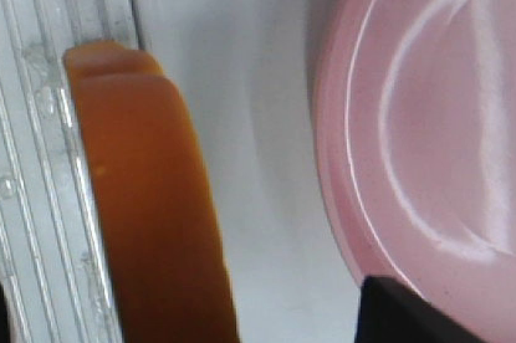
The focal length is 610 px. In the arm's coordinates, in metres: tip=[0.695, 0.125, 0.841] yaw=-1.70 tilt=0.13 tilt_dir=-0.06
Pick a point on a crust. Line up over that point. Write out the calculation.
Crust: pixel (172, 301)
Spot straight below the gripper: (180, 323)
Error right in the image: about -0.002 m
Error up in the image: about 0.016 m
Image right, in the arm's axes = (cos(yaw), sin(yaw)) = (cos(-1.70), sin(-1.70)) = (-0.129, -0.992)
Image up, in the arm's axes = (-sin(yaw), cos(yaw)) = (0.992, -0.129)
Move = error right * image right + error up * image up = -0.002 * (-0.129, -0.992) + 0.016 * (0.992, -0.129) = (0.016, 0.000) m
New position = tip + move = (0.695, 0.125) + (0.016, 0.000) = (0.711, 0.125) m
Length of the move = sqrt(0.016^2 + 0.000^2) = 0.016 m
Already lined up (within 0.02 m)? 0.016 < 0.02, so yes
